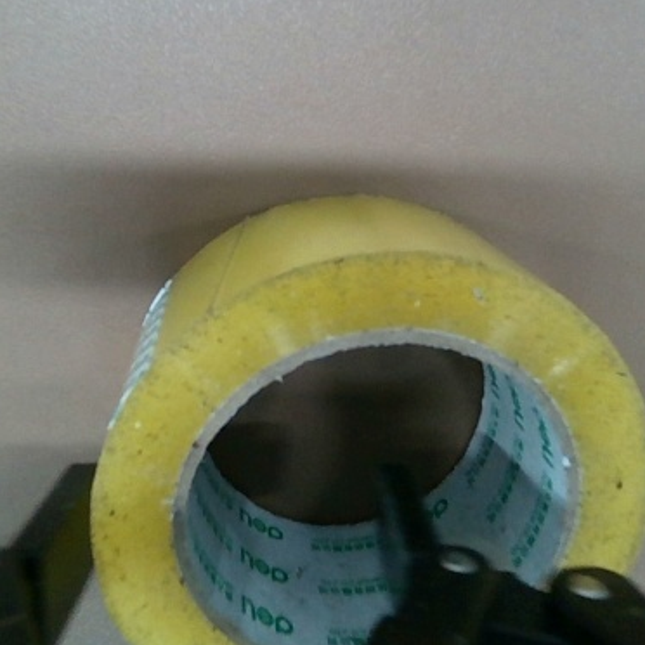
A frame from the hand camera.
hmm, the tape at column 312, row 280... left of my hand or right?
right
